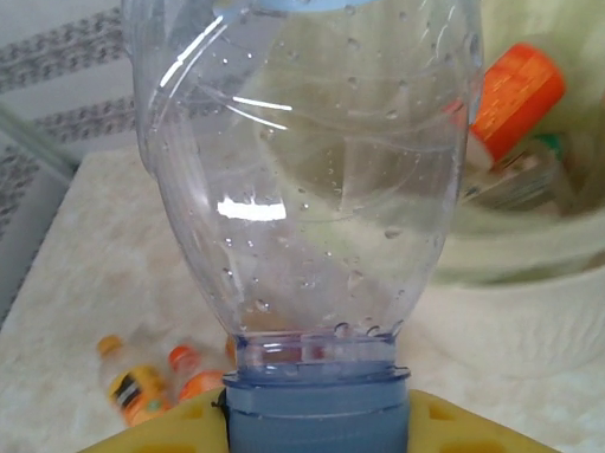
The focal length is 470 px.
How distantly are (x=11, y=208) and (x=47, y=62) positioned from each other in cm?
29.5

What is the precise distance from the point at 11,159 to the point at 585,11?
908 millimetres

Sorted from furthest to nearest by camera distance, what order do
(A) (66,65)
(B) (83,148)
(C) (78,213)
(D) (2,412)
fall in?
(B) (83,148)
(C) (78,213)
(A) (66,65)
(D) (2,412)

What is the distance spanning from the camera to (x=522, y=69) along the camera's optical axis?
1.076ft

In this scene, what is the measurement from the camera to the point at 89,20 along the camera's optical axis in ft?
2.074

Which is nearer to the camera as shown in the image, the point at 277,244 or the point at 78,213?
the point at 277,244

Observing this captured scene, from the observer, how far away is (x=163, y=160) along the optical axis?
7.9cm

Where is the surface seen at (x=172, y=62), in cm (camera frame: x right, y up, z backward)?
(-2.2, 2.8, -8.0)

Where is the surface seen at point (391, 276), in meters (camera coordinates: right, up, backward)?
(0.015, -0.008, -0.078)

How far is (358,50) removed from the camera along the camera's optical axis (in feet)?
0.258

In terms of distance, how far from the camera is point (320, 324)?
0.073 metres

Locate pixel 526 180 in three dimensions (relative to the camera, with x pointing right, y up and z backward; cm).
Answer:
(16.4, 3.4, -33.7)

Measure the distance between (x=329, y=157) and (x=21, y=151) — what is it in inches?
38.19

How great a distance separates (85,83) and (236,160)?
77.4cm

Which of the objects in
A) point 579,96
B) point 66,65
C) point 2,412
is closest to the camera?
point 579,96

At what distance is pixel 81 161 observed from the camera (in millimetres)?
940

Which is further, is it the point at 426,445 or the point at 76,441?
the point at 76,441

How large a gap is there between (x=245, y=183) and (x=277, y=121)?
0.038ft

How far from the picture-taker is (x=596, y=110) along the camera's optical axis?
0.363m

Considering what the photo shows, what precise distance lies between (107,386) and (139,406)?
0.078m

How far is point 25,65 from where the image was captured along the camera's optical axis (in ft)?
2.405

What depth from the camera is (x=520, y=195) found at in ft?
1.097

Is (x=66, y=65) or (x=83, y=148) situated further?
(x=83, y=148)
